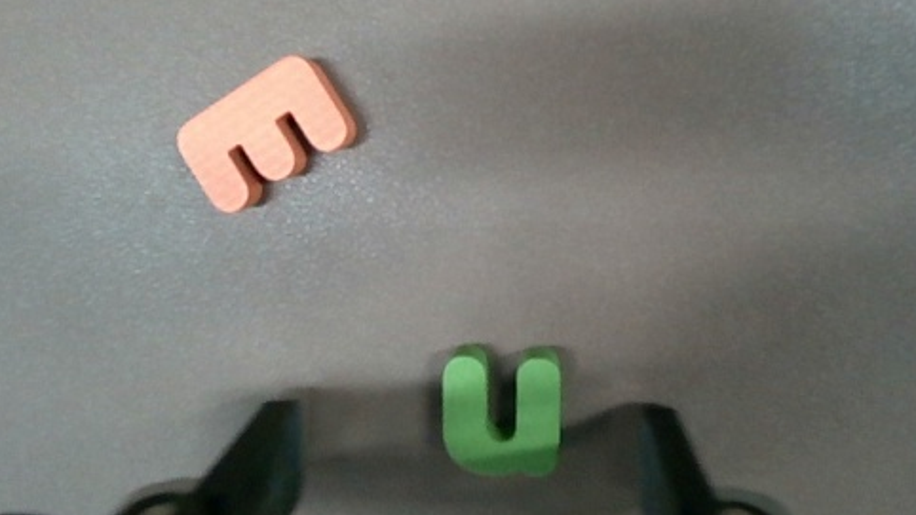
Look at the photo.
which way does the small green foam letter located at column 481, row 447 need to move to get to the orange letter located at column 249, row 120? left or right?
Left.

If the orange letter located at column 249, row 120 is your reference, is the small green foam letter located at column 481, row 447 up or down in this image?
Down.

